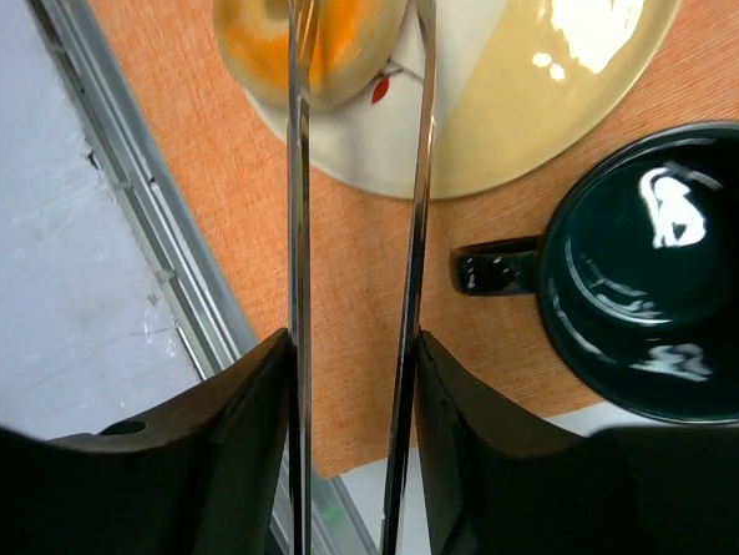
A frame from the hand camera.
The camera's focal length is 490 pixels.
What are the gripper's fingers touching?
Two long, shiny metal strips

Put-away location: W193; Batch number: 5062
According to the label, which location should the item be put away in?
The item should be put away in location W193.

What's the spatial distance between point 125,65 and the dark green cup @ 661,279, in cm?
Approximately 29.2 cm

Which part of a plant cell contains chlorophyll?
The chloroplast

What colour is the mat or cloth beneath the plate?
Orange

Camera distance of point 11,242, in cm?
Approximately 36.4 cm

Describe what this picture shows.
A gripper with black fingers is over an orange mat, with two long shiny metal strips between its fingers, a plate holding a round yellowish item, and a dark green mug.

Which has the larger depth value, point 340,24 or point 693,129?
Point 340,24

